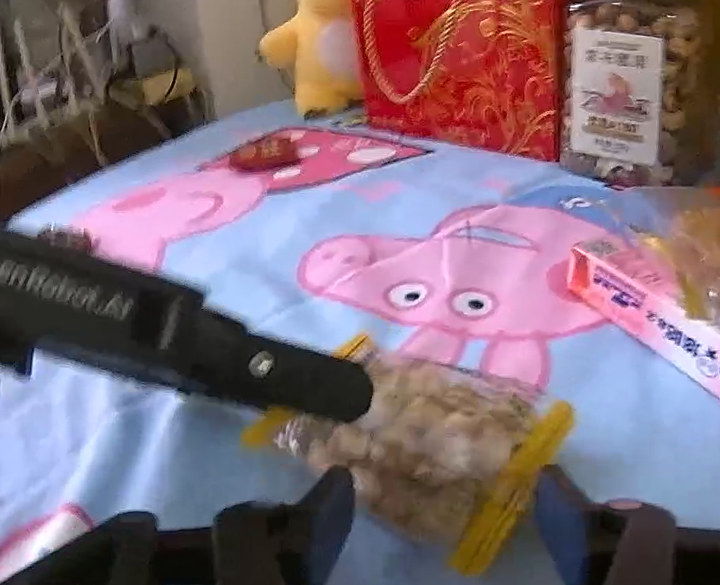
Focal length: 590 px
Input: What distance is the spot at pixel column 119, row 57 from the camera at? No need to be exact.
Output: 75cm
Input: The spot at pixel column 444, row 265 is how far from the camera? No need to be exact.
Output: 29cm
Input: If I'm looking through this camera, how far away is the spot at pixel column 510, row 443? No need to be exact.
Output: 15cm
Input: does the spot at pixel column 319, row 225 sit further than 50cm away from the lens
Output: No
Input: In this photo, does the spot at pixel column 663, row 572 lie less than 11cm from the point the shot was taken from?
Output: Yes
